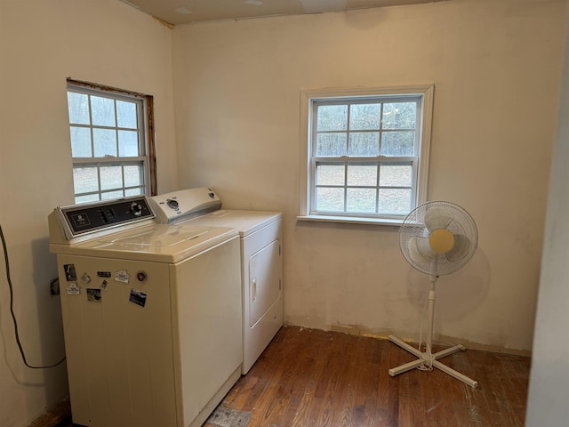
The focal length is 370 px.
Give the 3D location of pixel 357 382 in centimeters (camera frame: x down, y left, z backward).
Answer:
(109, -47, -239)

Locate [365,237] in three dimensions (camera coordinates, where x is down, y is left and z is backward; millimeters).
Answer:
(190, -633, -2891)

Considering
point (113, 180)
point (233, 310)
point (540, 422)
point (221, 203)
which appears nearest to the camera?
point (540, 422)

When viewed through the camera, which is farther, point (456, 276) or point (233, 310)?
point (456, 276)

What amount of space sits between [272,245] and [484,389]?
167 cm

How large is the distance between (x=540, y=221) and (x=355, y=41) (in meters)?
1.81

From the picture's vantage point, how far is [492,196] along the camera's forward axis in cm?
260

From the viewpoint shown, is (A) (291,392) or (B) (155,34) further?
(B) (155,34)

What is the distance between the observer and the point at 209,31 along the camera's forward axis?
2.99 m

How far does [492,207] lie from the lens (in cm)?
261

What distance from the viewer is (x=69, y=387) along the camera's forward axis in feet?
6.38

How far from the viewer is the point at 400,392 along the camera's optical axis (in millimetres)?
2293

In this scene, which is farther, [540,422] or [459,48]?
[459,48]

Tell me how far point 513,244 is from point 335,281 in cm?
130

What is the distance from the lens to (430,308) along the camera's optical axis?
257 cm

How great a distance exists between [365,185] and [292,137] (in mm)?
695

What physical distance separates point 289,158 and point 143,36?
1.41 m

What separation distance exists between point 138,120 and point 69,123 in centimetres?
72

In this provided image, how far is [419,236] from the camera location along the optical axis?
246cm

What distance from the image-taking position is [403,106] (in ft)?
9.09

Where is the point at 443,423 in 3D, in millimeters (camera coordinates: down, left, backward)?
(1143, -863, -2020)

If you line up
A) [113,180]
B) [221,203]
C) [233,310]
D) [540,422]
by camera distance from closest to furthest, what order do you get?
[540,422] < [233,310] < [113,180] < [221,203]

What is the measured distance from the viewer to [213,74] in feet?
9.98
